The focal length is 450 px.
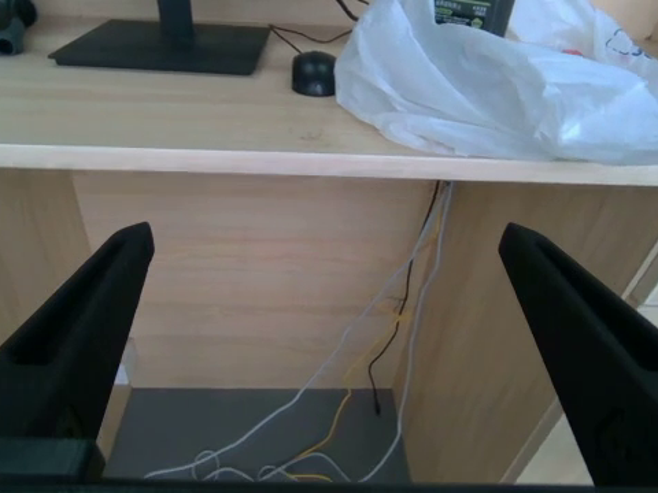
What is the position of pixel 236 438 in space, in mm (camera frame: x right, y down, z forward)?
(-239, 494, 1122)

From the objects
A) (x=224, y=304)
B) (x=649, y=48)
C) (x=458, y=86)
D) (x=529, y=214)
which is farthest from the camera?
(x=224, y=304)

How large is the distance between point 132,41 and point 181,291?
60.3 cm

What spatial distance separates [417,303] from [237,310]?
1.376ft

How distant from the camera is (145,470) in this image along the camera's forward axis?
105.1 cm

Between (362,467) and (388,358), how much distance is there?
10.78 inches

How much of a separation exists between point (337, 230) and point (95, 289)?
847 millimetres

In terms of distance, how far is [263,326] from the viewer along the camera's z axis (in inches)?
43.39

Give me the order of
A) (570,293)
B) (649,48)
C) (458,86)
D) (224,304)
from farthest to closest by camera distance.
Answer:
(224,304) → (649,48) → (458,86) → (570,293)

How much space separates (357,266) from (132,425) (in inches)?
28.60

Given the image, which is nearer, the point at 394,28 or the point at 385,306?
the point at 394,28

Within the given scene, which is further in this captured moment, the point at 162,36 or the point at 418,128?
the point at 162,36

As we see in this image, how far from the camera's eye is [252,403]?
3.901 ft

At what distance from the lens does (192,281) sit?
3.262ft

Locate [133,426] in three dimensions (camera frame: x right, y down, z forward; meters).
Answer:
(-0.513, 0.473, 1.126)

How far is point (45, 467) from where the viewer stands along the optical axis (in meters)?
0.058

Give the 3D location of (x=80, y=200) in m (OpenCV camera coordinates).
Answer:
(-0.489, -0.090, 0.844)

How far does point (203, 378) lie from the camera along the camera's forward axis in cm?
121.3

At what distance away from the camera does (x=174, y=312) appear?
1.052 meters

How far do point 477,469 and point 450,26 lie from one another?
71.8cm

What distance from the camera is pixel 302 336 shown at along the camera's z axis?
1.132 metres

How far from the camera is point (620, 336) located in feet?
0.322

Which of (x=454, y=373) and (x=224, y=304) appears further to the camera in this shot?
(x=224, y=304)
